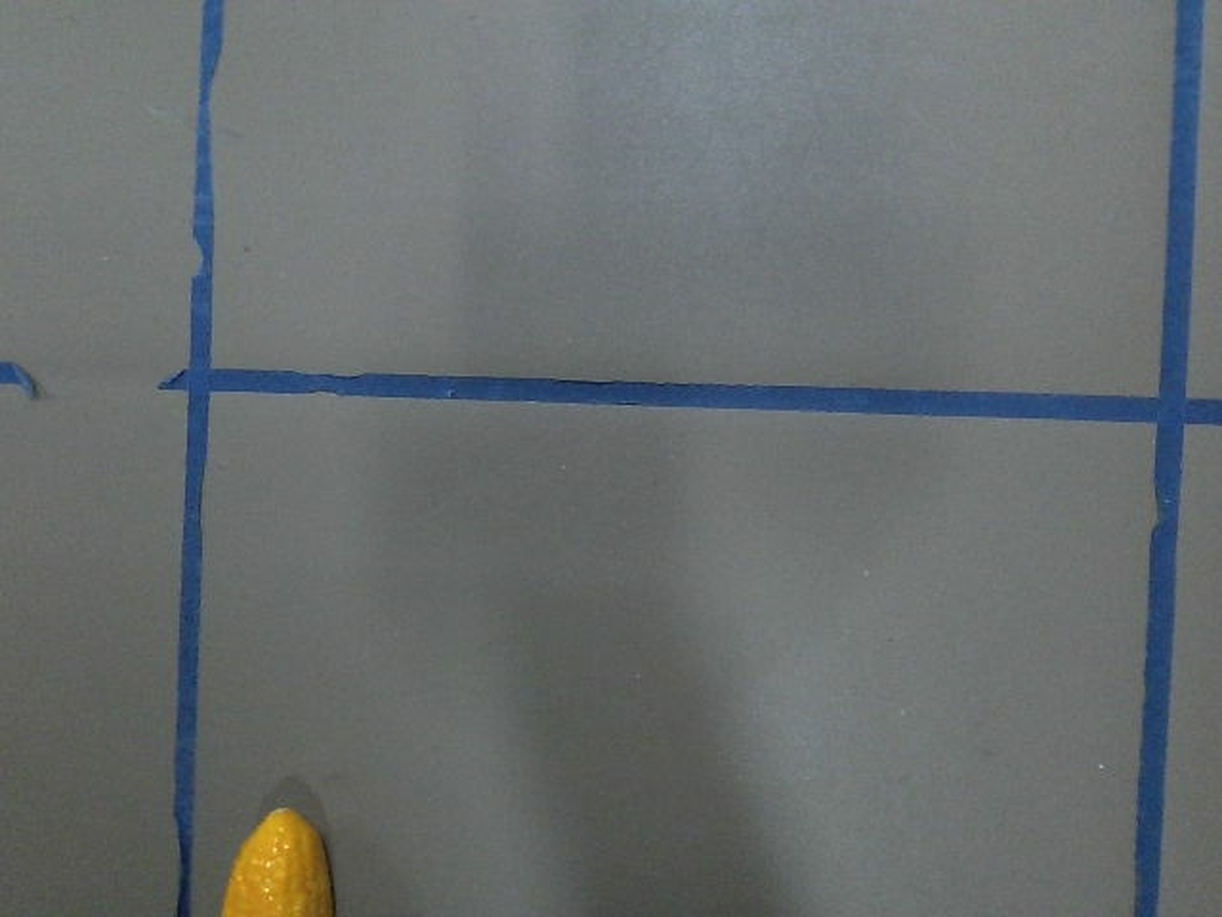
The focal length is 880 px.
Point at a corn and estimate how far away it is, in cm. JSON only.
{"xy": [281, 877], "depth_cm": 35.5}
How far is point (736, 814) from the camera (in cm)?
36.5
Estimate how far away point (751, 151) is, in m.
0.36
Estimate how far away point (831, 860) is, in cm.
36.1
